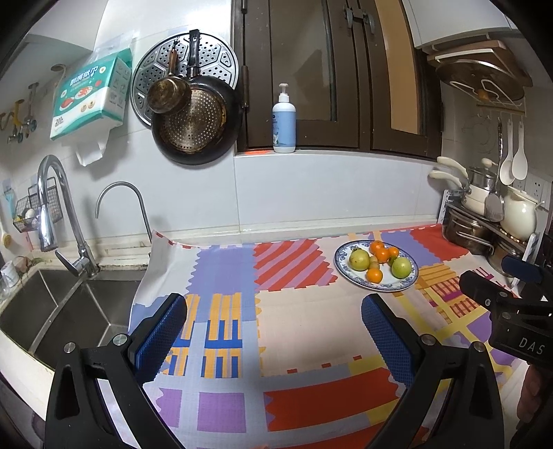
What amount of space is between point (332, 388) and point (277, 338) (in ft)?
0.39

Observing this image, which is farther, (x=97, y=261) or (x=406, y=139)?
(x=406, y=139)

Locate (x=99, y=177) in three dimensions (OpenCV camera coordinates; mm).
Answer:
(-510, -168, 446)

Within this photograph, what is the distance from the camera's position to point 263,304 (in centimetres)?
38.1

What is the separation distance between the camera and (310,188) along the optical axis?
21.49 inches

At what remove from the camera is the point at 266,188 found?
0.53 meters

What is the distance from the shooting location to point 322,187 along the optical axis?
0.55 m

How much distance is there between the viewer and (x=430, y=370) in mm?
45

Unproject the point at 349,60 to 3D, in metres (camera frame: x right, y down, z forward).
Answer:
(0.225, -0.521, 0.444)

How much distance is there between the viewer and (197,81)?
0.36 metres

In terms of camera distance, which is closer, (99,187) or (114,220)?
(99,187)

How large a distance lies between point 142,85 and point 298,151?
46.2 cm

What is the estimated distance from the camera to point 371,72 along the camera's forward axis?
1.510 ft

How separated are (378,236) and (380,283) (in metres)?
0.23

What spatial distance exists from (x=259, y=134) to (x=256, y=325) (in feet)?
1.54

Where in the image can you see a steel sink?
[52,307]

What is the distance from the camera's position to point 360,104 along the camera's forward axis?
511 millimetres

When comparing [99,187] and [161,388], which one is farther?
[99,187]
